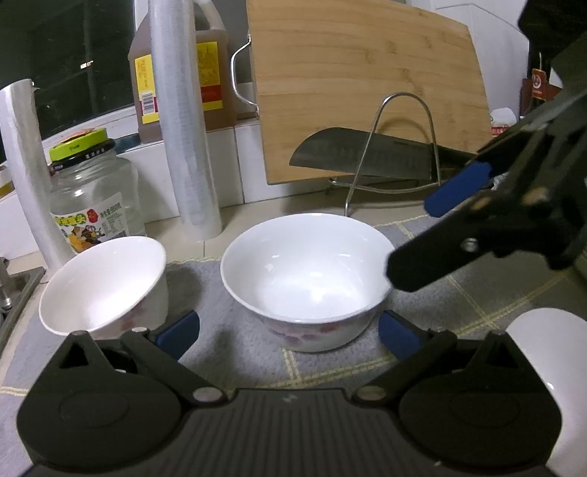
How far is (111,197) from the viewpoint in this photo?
9.12 inches

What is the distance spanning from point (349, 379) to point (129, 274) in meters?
0.186

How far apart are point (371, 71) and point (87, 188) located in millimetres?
333

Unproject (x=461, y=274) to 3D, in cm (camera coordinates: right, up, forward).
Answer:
(15.4, -3.2, 22.1)

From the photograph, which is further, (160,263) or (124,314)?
(160,263)

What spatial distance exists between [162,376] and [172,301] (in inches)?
6.19

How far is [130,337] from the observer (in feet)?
0.289

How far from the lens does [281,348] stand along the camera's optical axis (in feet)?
0.566

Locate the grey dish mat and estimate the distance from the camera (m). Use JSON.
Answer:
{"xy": [225, 332], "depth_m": 0.184}

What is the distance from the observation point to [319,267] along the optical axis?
0.218 metres

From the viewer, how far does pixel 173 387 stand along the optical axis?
61 millimetres

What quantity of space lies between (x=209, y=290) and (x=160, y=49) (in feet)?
0.750

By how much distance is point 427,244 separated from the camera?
0.296 feet

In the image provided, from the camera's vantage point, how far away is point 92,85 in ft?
1.105

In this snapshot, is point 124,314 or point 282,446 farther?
point 124,314

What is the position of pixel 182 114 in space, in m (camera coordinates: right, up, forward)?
(-0.105, 0.120, 0.233)

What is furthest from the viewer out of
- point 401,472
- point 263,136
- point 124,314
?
point 263,136

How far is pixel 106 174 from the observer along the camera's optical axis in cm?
23.2
